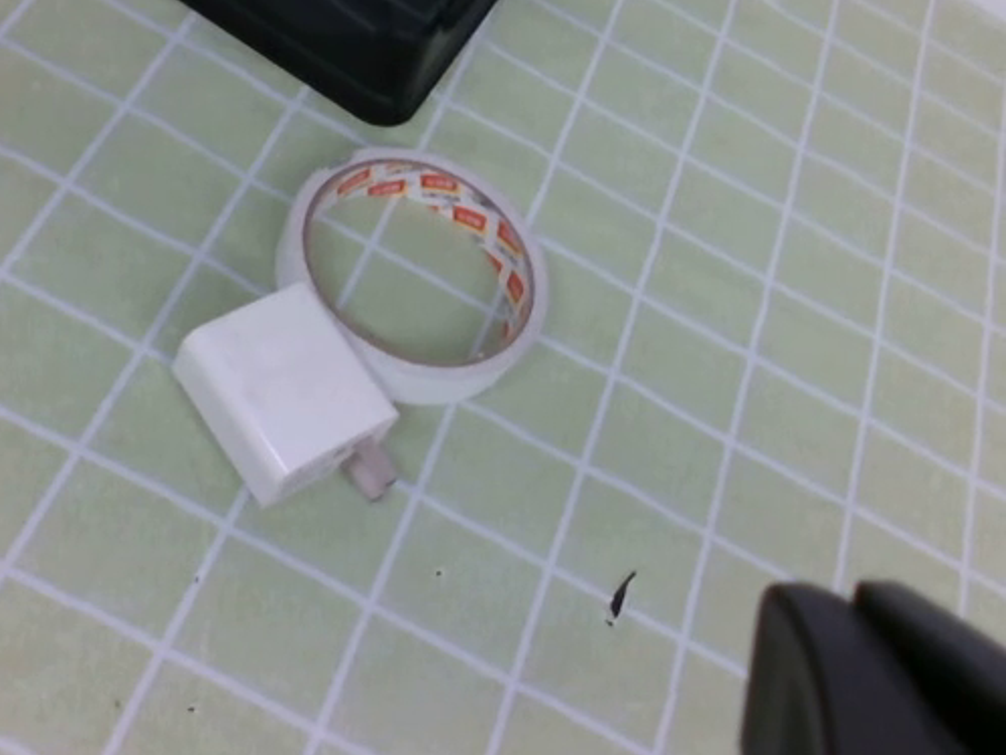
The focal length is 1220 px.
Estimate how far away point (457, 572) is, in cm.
38.4
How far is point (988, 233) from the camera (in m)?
0.559
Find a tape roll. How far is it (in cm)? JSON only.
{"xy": [380, 172], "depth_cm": 44.1}
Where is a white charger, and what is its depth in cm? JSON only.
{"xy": [271, 374], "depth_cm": 36.3}
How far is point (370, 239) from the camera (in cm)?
43.9
